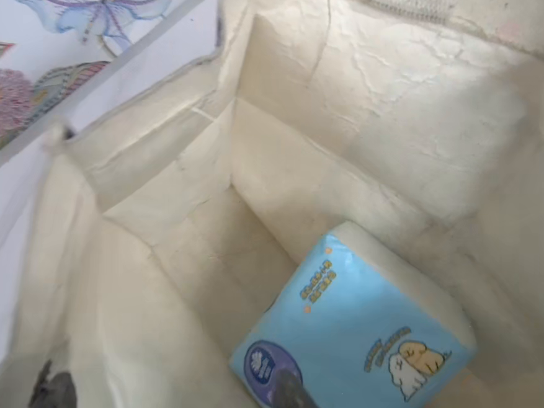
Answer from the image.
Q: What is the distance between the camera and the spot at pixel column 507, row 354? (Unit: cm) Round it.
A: 30
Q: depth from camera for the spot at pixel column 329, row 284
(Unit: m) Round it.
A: 0.30
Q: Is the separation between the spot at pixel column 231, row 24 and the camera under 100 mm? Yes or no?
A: No.
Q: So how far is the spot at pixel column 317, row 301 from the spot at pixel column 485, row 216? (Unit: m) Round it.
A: 0.11
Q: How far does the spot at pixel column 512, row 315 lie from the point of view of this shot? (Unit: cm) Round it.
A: 29
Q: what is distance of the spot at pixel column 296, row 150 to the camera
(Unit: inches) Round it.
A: 13
